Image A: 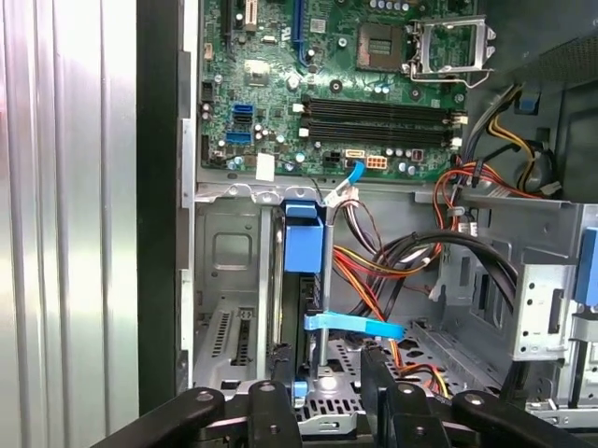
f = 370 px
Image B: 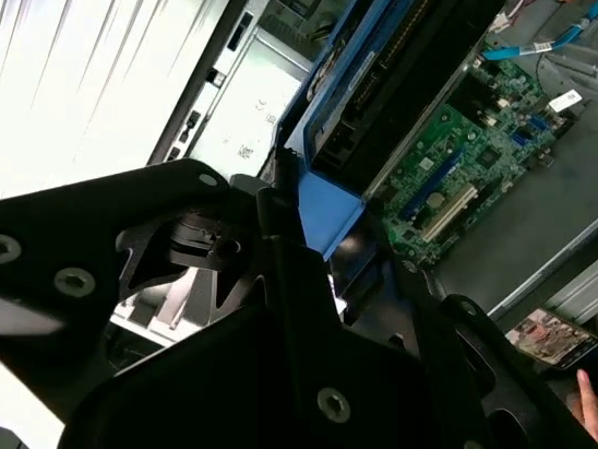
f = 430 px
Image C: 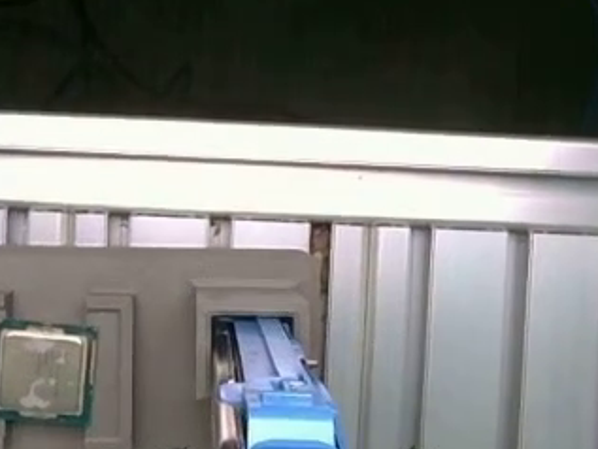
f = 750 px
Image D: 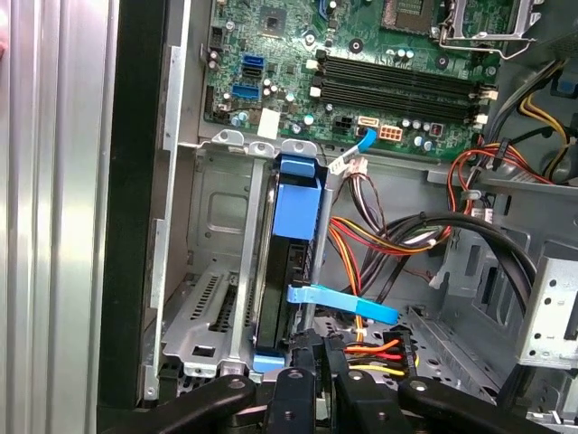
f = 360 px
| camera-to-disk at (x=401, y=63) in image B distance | 12.8 cm |
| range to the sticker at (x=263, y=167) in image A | 28.5 cm |
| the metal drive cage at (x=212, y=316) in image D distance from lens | 24.2 cm |
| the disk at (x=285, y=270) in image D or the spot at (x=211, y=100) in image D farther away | the spot at (x=211, y=100) in image D |
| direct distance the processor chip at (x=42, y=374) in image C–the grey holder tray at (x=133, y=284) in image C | 4.6 cm |
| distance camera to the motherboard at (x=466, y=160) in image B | 49.0 cm |
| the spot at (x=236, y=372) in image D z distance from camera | 19.2 cm |
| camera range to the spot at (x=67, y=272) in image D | 34.1 cm |
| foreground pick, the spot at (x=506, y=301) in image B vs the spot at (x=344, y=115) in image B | the spot at (x=344, y=115) in image B |
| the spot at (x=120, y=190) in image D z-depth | 15.7 cm |
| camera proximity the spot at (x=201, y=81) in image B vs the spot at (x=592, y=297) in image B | the spot at (x=201, y=81) in image B |
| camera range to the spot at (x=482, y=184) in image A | 32.6 cm |
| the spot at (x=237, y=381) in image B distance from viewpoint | 6.8 cm |
